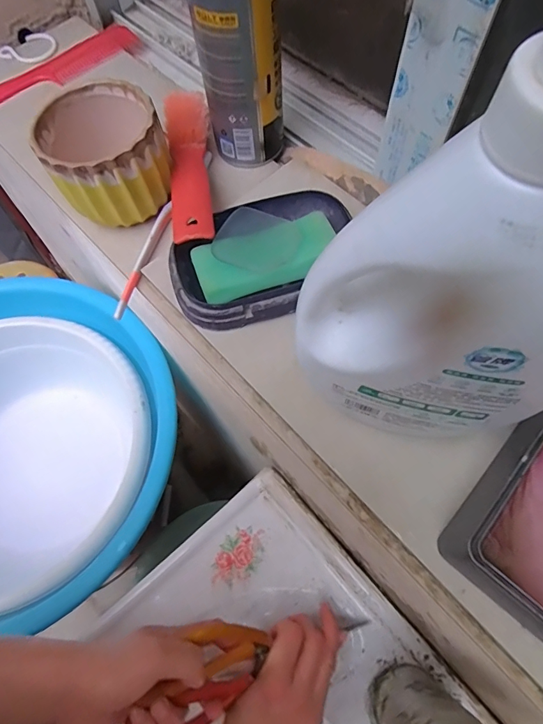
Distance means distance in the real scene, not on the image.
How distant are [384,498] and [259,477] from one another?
0.752 feet

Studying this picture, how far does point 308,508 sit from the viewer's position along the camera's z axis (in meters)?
0.456

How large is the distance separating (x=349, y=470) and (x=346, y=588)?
0.224m

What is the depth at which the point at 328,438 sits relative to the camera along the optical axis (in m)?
0.286

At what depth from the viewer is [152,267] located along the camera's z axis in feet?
1.153

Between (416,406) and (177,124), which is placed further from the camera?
(177,124)

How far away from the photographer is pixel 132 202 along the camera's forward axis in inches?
13.90

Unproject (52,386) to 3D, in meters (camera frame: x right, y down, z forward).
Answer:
(-0.375, 0.042, 0.726)

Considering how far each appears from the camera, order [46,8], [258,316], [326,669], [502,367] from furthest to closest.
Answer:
[46,8]
[326,669]
[258,316]
[502,367]

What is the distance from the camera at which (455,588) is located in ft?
0.820

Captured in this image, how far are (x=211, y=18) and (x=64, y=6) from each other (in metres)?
0.361

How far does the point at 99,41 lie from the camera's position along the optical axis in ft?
1.603

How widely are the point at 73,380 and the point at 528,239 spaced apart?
0.739m

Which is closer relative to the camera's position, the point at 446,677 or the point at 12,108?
the point at 446,677

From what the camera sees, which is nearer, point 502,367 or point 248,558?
point 502,367

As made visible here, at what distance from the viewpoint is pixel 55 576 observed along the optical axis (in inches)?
19.31

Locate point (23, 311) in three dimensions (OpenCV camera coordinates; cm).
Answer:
(-37.6, -7.7, 64.4)

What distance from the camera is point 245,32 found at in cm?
29.4

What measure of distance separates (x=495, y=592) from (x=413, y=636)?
0.749 feet

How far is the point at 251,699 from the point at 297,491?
0.596ft

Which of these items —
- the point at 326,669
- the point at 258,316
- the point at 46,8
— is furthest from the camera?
the point at 46,8

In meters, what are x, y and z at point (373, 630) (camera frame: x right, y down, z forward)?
(0.101, 0.265, 0.418)

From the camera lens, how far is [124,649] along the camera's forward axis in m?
0.291
